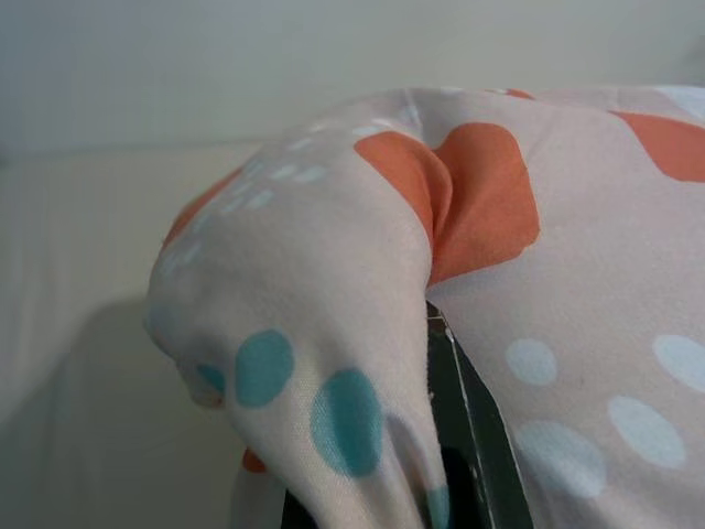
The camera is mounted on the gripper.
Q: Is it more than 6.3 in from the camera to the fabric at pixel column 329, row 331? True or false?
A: false
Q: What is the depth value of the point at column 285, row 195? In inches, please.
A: about 3.7 in
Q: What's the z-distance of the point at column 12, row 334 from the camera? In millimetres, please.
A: about 429 mm
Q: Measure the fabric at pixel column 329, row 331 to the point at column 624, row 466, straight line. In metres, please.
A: about 0.057 m
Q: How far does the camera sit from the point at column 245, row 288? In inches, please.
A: about 3.0 in
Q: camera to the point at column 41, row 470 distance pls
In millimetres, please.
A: about 343 mm
